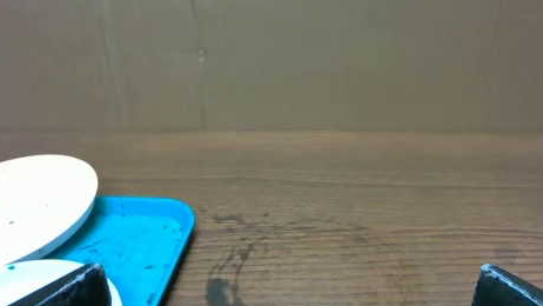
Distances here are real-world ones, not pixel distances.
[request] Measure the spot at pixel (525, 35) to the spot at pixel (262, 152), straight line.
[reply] 41.9 cm.
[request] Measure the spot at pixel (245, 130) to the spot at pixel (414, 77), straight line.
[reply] 28.3 cm.
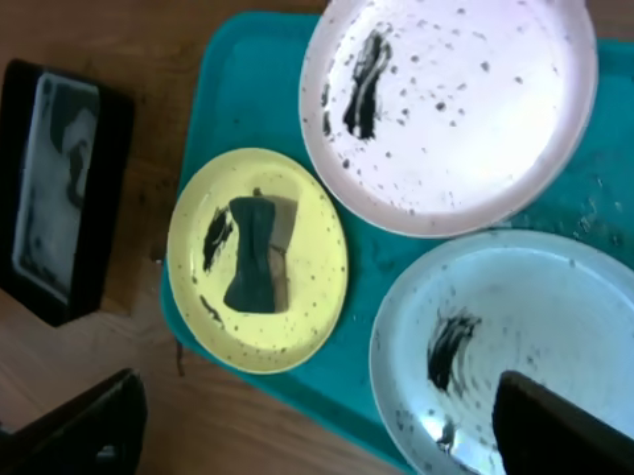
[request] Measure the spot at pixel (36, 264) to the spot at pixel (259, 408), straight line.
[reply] 35.3 cm.
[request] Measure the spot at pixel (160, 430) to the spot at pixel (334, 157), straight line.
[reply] 33.9 cm.
